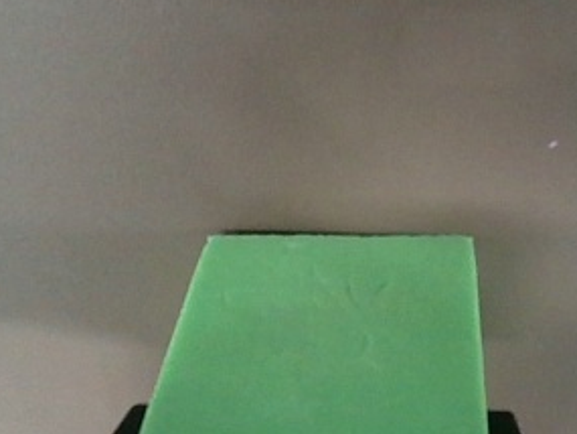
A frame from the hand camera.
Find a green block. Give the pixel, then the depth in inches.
<318, 376>, 5.7 in
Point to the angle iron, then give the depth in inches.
I can't tell, because I don't see any angle iron.
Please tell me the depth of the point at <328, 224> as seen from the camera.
6.6 in
